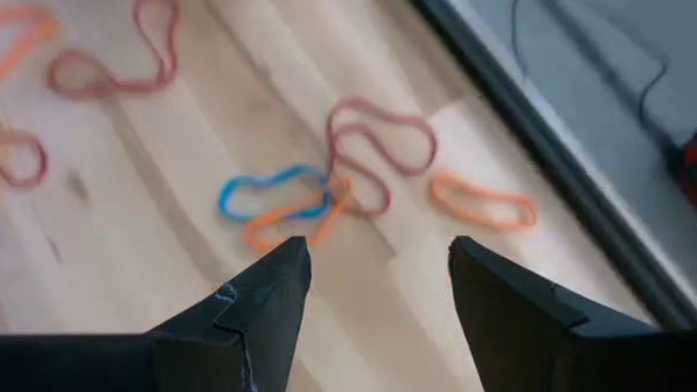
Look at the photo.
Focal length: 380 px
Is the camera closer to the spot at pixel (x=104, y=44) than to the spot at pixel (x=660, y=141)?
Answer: yes
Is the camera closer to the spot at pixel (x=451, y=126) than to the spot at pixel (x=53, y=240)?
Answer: no
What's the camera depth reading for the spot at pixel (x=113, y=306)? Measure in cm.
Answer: 22.8 centimeters from the camera.
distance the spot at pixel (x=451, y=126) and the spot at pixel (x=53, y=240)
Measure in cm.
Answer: Roughly 27.6 centimeters.
